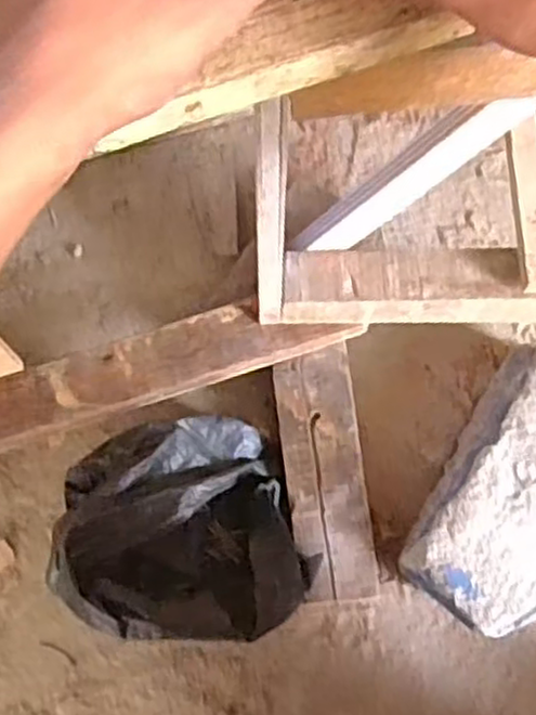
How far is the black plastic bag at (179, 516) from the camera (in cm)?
56.4
